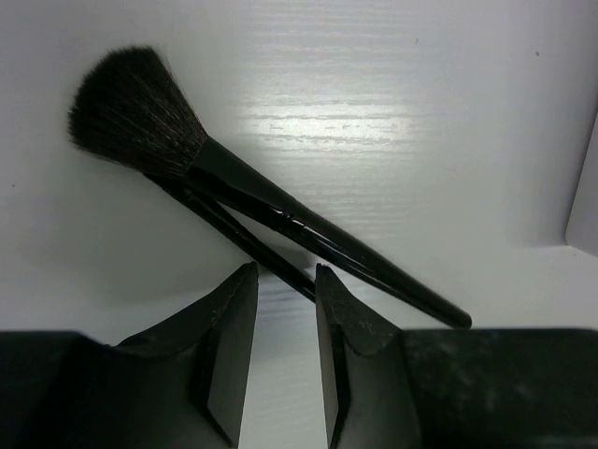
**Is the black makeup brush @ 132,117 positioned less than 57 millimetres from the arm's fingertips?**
no

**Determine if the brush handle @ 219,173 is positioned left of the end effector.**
yes

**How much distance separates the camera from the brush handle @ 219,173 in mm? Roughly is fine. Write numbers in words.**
one hundred thirty-two millimetres

